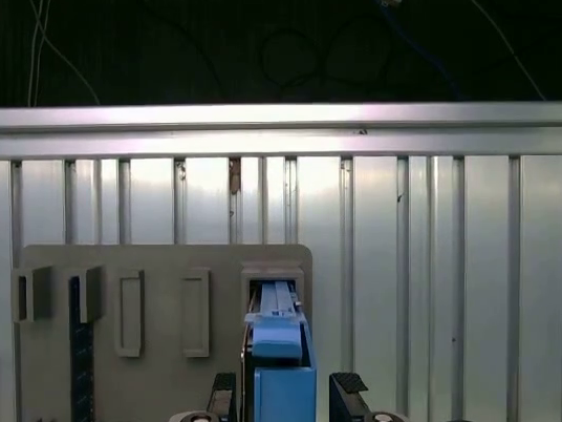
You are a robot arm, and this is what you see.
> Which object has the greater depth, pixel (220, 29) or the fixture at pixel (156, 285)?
pixel (220, 29)
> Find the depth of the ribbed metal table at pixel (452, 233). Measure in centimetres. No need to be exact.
30
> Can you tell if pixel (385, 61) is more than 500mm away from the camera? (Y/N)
Y
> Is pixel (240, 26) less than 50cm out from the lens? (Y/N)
N
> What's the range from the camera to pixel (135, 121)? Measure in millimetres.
296
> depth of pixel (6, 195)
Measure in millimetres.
292
